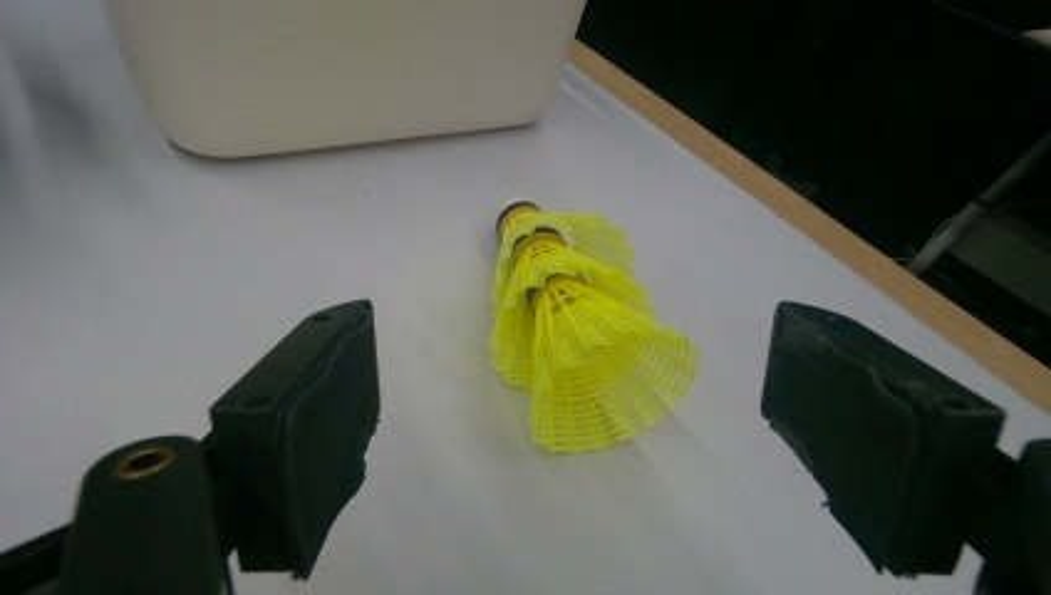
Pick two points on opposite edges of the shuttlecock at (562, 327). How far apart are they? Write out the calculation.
Actual size ≈ 6.5 cm
Edges: (493, 364), (638, 287)
Size in the image = √((638 − 493)² + (364 − 287)²) = 164 px
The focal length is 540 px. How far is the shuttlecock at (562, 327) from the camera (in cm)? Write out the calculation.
Depth = focal length × actual size / size in the image = 540 × 6.5 / 164 = 21.4 cm
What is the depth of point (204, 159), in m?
0.272
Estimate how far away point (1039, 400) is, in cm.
34.3
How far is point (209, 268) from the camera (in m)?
0.226
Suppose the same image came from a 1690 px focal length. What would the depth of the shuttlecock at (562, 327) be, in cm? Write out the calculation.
Depth = focal length × actual size / size in the image = 1690 × 6.5 / 164 = 67.0 cm
